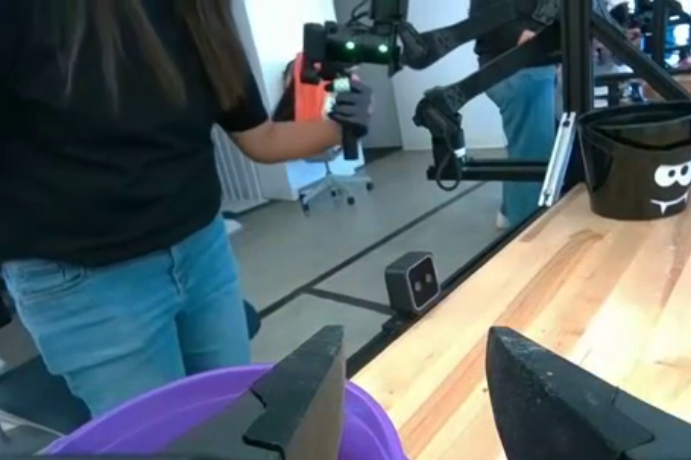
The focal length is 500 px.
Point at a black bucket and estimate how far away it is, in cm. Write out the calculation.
Location: (638, 172)
Opposite edges: (643, 220), (646, 127)
Apparent size = sqrt((646 - 643)^2 + (220 - 127)^2) = 93 px
Actual size ≈ 10.8 cm
Distance from the camera = focal length * actual size / apparent size = 500 * 10.8 / 93 = 58.1 cm
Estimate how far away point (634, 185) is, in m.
0.568
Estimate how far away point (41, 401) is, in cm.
96.5
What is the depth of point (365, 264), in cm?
289.4
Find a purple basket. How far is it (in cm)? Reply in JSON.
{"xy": [152, 419], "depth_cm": 21.6}
